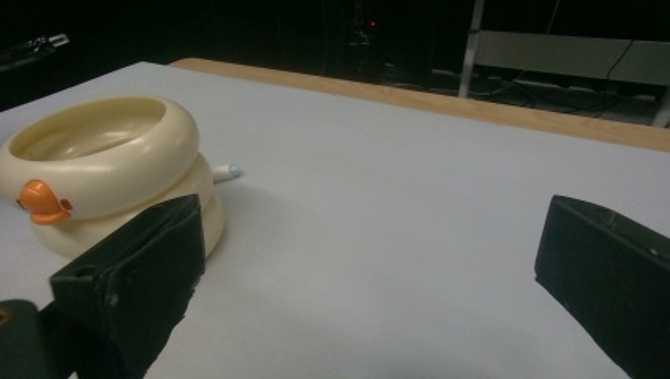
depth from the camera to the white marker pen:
12.0 inches.
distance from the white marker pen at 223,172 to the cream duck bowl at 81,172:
5.9 inches.
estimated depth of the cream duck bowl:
6.2 inches.
